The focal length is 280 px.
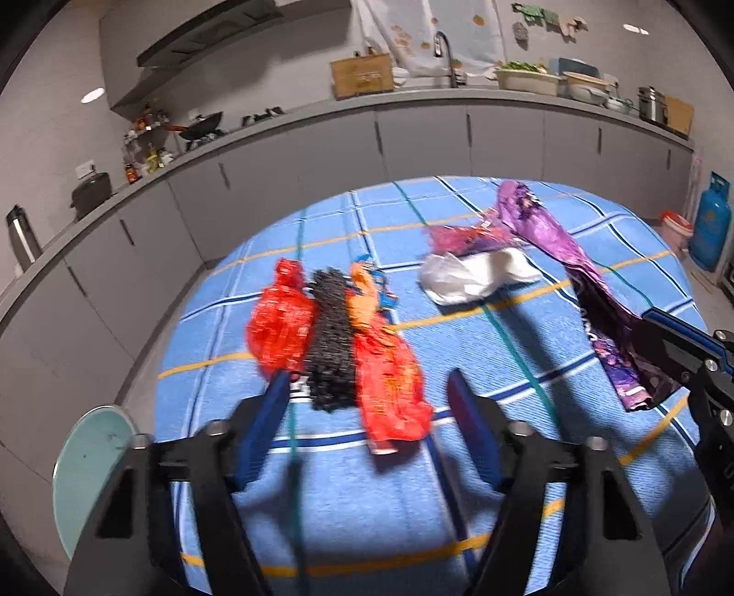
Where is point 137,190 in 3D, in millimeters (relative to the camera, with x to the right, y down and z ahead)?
(-1205, -586, 1031)

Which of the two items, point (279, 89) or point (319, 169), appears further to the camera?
point (279, 89)

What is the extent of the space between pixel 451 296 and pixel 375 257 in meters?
0.102

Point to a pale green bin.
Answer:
[92, 463]

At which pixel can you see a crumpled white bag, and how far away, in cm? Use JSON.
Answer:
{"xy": [468, 275], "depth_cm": 20.9}

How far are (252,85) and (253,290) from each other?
6.254 feet

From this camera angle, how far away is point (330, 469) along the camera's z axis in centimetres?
13.6

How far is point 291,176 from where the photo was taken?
1.291m

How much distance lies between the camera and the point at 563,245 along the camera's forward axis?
0.430ft

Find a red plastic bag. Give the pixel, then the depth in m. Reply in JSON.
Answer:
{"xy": [280, 321], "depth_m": 0.186}

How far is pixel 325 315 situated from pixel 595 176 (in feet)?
5.935

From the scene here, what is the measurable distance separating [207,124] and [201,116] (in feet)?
0.400

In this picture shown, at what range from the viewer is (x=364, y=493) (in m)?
0.122

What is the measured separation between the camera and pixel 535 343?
0.585 feet

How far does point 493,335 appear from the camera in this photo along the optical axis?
19.2 cm

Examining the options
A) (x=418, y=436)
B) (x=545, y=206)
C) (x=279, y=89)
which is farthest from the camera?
(x=279, y=89)

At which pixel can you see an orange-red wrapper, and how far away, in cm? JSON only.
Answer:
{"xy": [390, 381], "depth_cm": 13.4}

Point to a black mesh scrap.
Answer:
[333,335]

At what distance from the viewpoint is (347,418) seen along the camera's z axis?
0.163 metres

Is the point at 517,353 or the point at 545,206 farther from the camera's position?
the point at 545,206

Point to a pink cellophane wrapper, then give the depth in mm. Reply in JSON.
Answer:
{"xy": [459, 236], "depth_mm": 262}

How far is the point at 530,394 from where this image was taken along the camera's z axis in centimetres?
15.0

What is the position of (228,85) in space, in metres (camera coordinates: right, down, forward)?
(-0.951, -1.482, 1.335)
